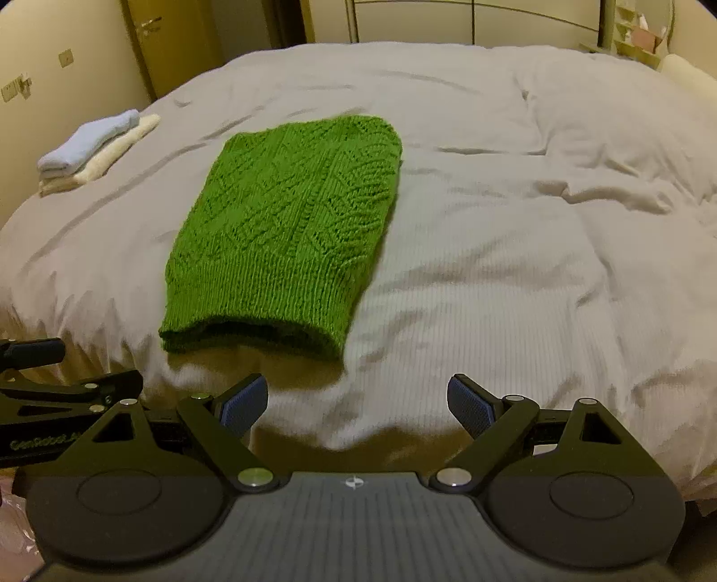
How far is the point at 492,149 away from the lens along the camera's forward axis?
41.8cm

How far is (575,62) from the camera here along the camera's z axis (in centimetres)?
56.2

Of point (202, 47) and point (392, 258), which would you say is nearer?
point (392, 258)

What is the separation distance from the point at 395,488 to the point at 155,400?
26.8 cm

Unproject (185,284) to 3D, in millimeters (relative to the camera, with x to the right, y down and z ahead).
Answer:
(-134, -13, 239)

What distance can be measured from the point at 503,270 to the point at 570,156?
0.318 m

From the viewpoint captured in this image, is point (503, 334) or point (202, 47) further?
point (202, 47)

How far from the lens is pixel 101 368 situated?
0.266 metres

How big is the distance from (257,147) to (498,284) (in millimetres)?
291

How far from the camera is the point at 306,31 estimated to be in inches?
67.71

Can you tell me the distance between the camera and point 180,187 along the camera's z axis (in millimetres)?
389

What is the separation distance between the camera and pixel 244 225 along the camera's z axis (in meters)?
0.241

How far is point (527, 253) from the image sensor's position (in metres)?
0.250

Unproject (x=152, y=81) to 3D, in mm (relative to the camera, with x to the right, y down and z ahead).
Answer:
(-1241, -1352, 1425)

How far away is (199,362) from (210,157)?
36.3cm

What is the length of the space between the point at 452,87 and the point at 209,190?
574 millimetres

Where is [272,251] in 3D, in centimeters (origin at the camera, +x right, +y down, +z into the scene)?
(-5.7, -3.4, 22.2)

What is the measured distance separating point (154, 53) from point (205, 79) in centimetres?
111.7

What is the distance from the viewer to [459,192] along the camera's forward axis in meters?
0.308

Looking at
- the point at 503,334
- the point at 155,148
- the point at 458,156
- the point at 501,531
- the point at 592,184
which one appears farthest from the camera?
the point at 155,148

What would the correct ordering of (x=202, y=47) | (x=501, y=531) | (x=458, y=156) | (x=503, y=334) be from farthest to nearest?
(x=202, y=47), (x=458, y=156), (x=503, y=334), (x=501, y=531)

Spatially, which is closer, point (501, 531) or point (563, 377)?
point (501, 531)

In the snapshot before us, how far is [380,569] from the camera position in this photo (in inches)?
1.39
